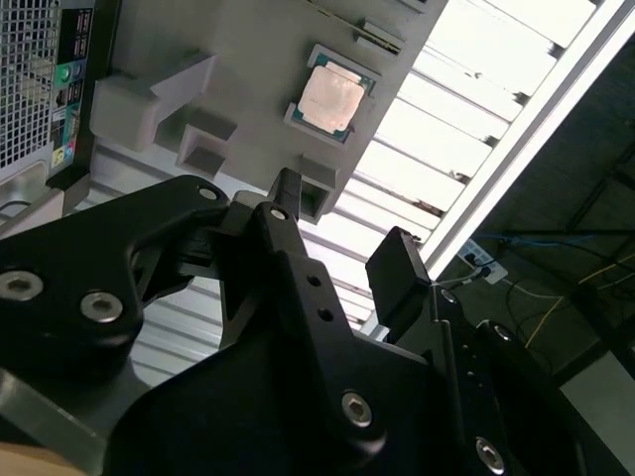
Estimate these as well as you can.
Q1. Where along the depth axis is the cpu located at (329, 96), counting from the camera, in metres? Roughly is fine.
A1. 0.30 m

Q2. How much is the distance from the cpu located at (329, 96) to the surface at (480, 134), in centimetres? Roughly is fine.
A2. 14 cm

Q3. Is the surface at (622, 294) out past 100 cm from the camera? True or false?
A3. True

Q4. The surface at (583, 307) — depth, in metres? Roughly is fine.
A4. 1.37 m

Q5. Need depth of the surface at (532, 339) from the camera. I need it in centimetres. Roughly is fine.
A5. 157 cm

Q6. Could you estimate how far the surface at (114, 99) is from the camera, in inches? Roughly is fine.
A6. 7 in

